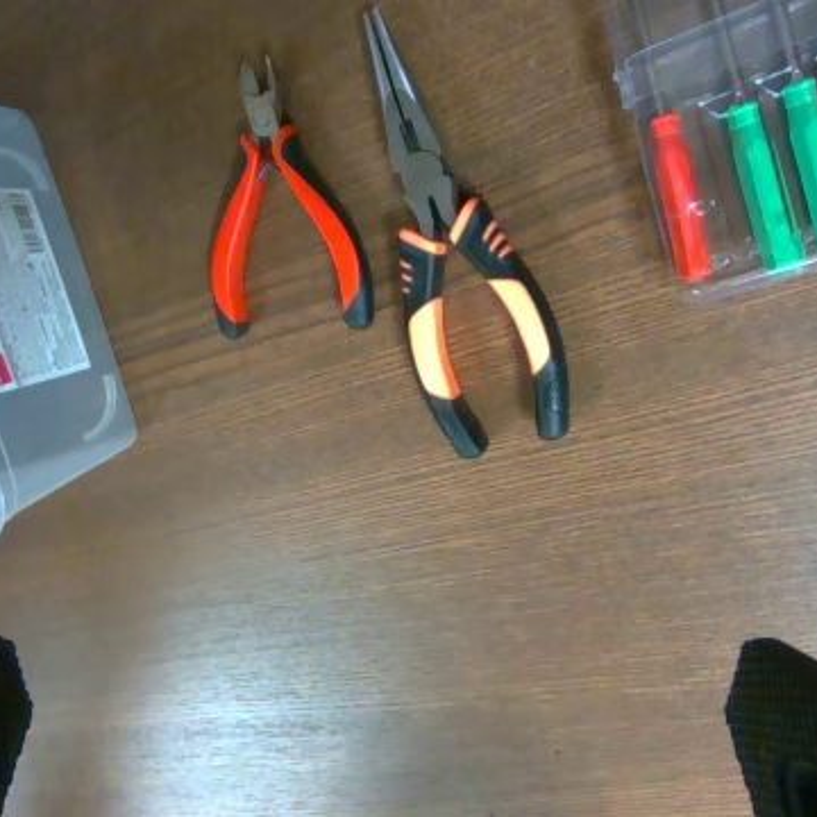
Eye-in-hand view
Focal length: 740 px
For the case at pixel [779, 159], what's the left/right correction for the gripper?
A: right by 123 mm B: left by 123 mm
Answer: A
Given the gripper's current pointing direction, how far ahead of the fingertips is the case at pixel [779, 159]?
A: 164 mm B: 762 mm C: 354 mm D: 1639 mm
Answer: A
How much up-down offset separates the case at pixel [779, 159] from the TCP's approach line in the tool frame?
A: down by 47 mm B: up by 47 mm
Answer: B
